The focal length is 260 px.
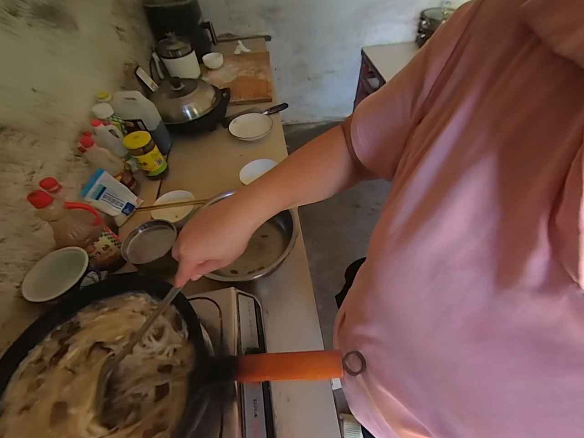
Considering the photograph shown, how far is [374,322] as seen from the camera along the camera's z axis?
295mm

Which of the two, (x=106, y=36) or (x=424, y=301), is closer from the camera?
(x=424, y=301)

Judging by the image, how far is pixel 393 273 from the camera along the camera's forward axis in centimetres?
25.2

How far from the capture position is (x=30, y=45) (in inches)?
26.12

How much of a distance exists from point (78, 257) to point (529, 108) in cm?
81.3

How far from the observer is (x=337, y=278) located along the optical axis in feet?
4.427

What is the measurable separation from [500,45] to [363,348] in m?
0.312

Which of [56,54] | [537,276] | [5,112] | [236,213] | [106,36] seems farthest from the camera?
[106,36]

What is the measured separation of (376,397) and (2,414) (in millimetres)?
504

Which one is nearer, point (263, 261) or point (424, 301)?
point (424, 301)

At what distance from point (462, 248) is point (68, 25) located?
1201 millimetres

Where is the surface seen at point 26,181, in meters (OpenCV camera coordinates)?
(-0.602, -0.084, 0.597)

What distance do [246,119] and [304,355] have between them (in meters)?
0.990

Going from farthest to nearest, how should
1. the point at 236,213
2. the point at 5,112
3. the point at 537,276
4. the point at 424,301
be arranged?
the point at 5,112 > the point at 236,213 > the point at 424,301 > the point at 537,276

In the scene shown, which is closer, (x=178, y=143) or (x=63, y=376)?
(x=63, y=376)

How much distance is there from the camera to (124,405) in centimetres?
39.5

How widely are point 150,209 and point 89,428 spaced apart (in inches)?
21.89

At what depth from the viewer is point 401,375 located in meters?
0.262

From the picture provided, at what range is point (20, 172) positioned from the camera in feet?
1.925

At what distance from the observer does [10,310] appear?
20.55 inches

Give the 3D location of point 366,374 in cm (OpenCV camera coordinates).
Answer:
(8.9, 18.7, 31.8)

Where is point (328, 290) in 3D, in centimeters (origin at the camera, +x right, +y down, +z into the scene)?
(18.2, 35.8, 132.2)

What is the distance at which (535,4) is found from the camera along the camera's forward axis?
15.5 cm
